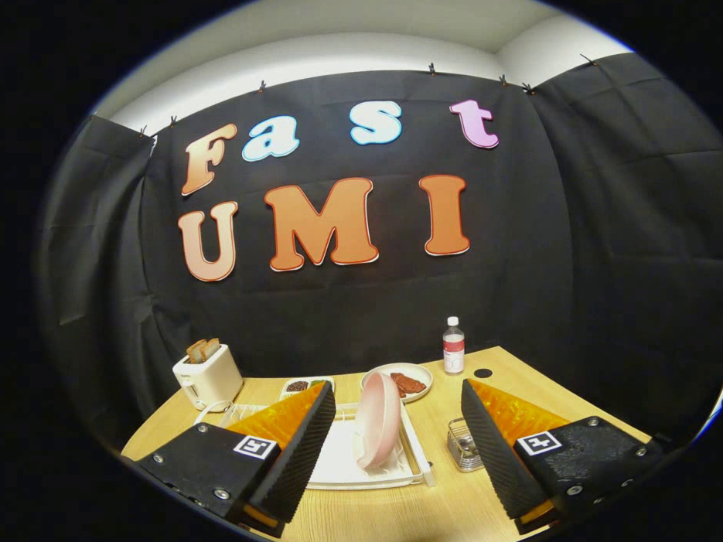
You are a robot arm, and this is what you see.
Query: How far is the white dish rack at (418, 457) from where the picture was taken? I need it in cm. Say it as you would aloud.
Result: Twenty-four centimetres.
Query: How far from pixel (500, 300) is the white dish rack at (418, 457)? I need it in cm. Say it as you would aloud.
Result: Seventy-one centimetres.
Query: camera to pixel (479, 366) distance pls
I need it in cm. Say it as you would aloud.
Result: Sixty-four centimetres.
